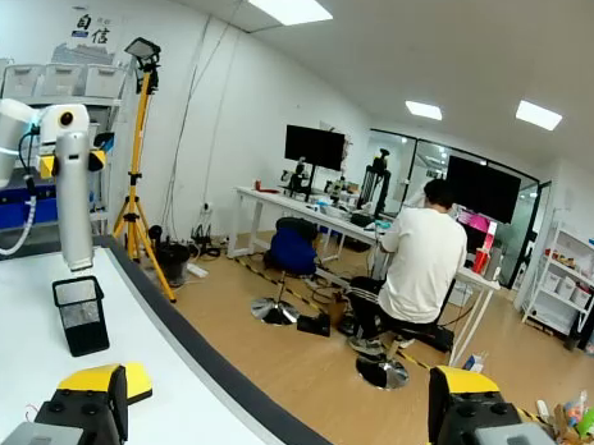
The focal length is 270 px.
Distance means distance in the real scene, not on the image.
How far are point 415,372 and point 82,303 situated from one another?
6.231 ft

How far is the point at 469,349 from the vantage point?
1.92m

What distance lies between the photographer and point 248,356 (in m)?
1.42

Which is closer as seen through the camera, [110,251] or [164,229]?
[110,251]

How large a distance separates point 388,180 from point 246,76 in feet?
8.76

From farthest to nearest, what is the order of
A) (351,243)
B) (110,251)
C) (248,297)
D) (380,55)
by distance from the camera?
(351,243) → (380,55) → (248,297) → (110,251)

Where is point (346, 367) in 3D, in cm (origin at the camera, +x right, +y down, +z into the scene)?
(32.1, 88.9, 148.4)

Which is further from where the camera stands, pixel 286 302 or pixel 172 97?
pixel 172 97

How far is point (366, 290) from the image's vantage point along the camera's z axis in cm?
154.1

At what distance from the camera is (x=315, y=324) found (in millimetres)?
1851

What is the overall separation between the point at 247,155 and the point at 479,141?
459.1 cm

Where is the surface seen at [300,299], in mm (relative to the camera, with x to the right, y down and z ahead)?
(31, 659, 2243)

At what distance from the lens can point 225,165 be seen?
3097 mm

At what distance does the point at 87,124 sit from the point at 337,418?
1.47 m

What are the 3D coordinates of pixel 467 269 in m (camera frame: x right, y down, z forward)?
(1.116, 0.266, 1.483)

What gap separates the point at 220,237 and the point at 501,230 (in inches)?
199.57

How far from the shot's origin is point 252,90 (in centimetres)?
307.6

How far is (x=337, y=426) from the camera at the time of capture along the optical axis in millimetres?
1022

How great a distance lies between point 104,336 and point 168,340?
111 mm

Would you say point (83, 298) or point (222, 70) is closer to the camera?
point (83, 298)

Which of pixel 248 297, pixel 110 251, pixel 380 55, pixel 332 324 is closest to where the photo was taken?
pixel 110 251

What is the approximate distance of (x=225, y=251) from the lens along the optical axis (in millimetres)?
2917

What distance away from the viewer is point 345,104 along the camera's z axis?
4.71 metres
